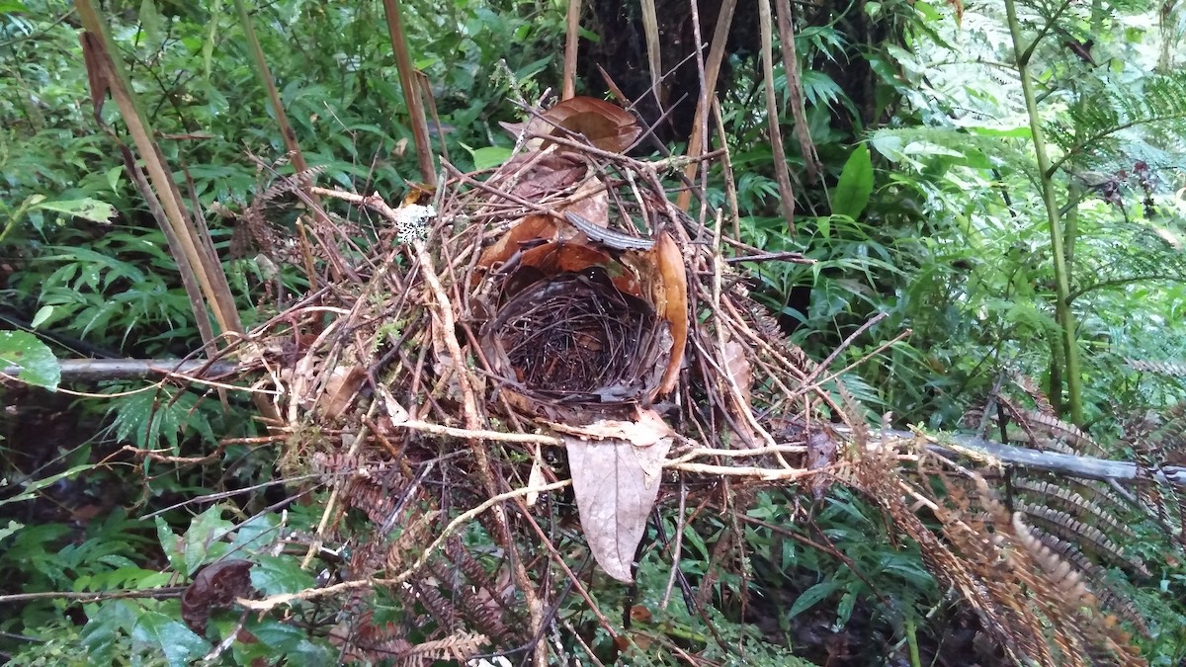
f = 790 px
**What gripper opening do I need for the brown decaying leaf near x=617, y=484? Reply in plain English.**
Something like 49 millimeters.

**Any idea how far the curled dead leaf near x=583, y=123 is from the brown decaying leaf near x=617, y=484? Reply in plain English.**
Looks like 294 millimeters.

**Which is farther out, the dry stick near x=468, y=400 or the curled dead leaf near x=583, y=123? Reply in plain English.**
The curled dead leaf is deeper.

